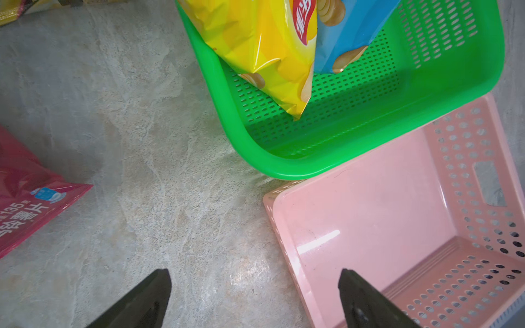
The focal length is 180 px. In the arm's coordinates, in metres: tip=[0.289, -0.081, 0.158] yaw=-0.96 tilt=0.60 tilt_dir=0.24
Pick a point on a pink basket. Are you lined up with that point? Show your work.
Pink basket: at (394, 216)
Spot straight below the gripper: (229, 222)
Offset right in the image ≈ 0.265 m
Offset up in the image ≈ -0.002 m
Image right, in the arm's axes = (cos(yaw), sin(yaw)) = (cos(-0.96), sin(-0.96)) = (0.574, -0.819)
Image up, in the arm's axes = (-sin(yaw), cos(yaw)) = (0.819, 0.574)
Move = offset right · image right + offset up · image up = 0.265 · (0.574, -0.819) + (-0.002) · (0.819, 0.574) = (0.150, -0.218) m
Goal = tip + move = (0.289, -0.081) + (0.150, -0.218) = (0.439, -0.299) m
Length of the move = √(0.150² + (-0.218)²) = 0.265 m
Lined up (within 0.02 m)? 0.265 ≥ 0.02, so no
